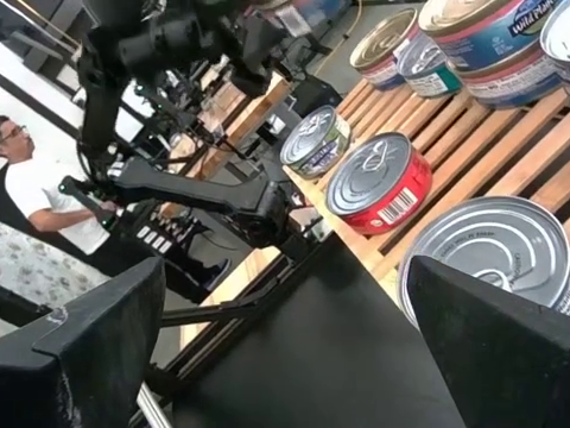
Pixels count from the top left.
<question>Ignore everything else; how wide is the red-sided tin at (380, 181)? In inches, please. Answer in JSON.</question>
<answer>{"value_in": 3.0}</answer>
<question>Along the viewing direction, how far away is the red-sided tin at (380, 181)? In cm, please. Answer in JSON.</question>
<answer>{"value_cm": 30.1}</answer>
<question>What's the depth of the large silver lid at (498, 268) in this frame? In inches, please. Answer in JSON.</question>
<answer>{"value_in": 7.4}</answer>
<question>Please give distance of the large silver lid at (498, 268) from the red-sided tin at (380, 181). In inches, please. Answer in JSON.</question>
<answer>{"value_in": 5.0}</answer>
